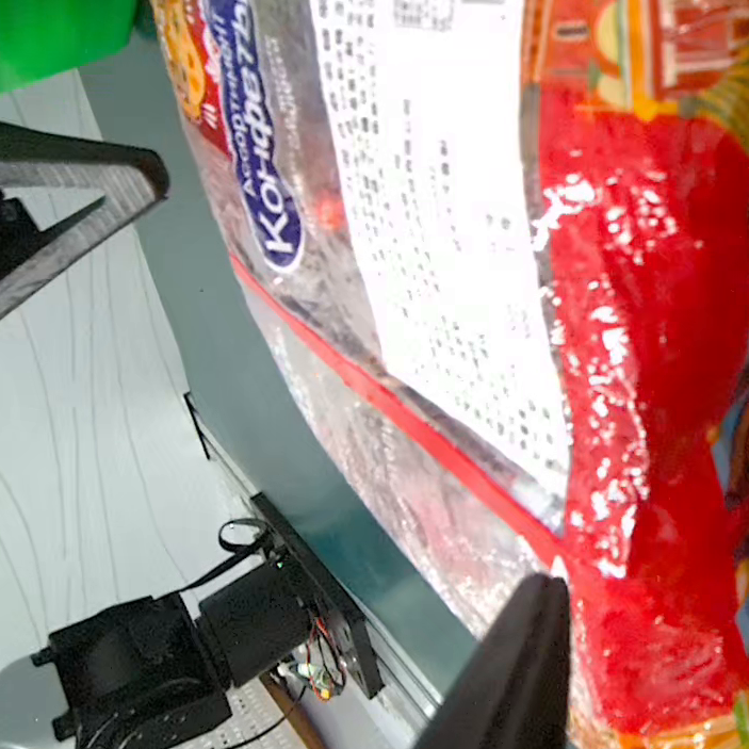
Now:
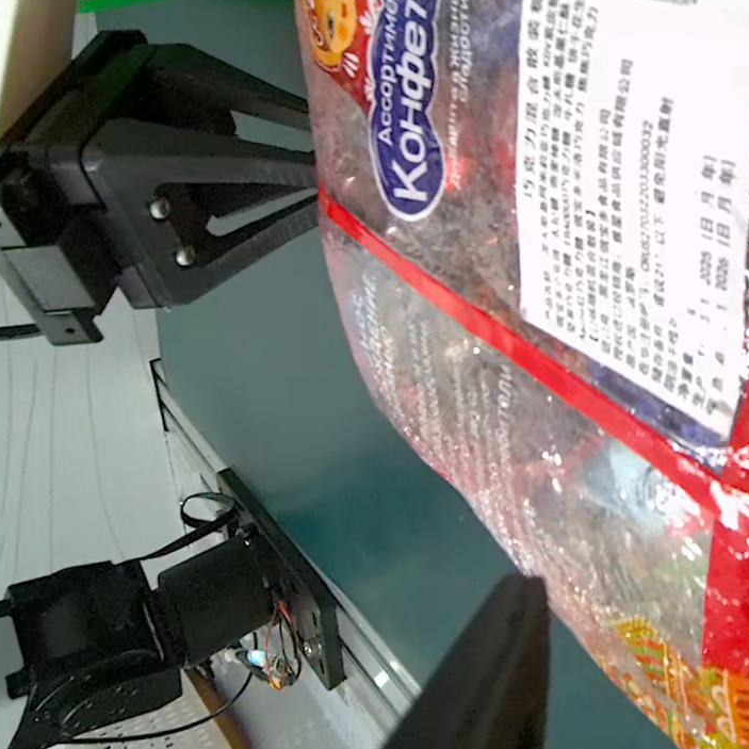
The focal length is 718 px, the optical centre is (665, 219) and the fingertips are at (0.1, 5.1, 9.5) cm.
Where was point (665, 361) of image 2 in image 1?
[504, 416]
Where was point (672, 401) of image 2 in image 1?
[516, 457]
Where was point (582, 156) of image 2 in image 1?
[390, 204]
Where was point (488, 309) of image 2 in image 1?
[359, 362]
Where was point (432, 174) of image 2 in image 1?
[292, 224]
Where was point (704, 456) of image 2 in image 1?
[550, 515]
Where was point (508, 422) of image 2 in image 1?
[397, 475]
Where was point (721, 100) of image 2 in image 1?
[485, 140]
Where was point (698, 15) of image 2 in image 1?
[454, 44]
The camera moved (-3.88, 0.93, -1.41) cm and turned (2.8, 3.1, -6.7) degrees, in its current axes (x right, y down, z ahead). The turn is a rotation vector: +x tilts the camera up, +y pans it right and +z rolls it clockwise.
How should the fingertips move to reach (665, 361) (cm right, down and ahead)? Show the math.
Match in image 1: (504, 416)
Lens distortion: small
With the camera's turn undone = (504, 416) rotated by (-2.8, -3.1, 6.7) degrees = (435, 434)
Disparity in x = 435 - 665 = -230 px
Pixels from centre = 435 - 665 = -230 px
Depth = (focal length · move right - pixels from centre · move ahead) / disparity = (718 · (-3.88) - (-230) · (-1.41)) / (-230) = (-2785.84 - 324.3) / (-230) = -3110.14 / (-230) = 13.5 cm
Right of the camera ≈ 0.0 cm
Down from the camera ≈ 2.5 cm
Offset = (right, down, depth) - fingertips = (0.0, 2.5, 13.5) - (0.1, 5.1, 9.5) = (-0.1, -2.6, 4.0) cm
Is that point where the fingertips would close? no
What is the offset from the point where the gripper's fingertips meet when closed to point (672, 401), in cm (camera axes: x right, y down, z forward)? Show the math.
Match in image 1: (516, 457)
Lens distortion: small
With the camera's turn undone = (516, 457) rotated by (-2.8, -3.1, 6.7) degrees = (442, 478)
Disparity in x = 442 - 672 = -230 px
Pixels from centre = 442 - 665 = -223 px
Depth = (focal length · move right - pixels from centre · move ahead) / disparity = (718 · (-3.88) - (-223) · (-1.41)) / (-230) = (-2785.84 - 314.43) / (-230) = -3100.27 / (-230) = 13.5 cm
Right of the camera ≈ 0.1 cm
Down from the camera ≈ 3.2 cm
Offset = (right, down, depth) - fingertips = (0.1, 3.2, 13.5) - (0.1, 5.1, 9.5) = (0.0, -1.9, 4.0) cm
Is that point where the fingertips would close? no
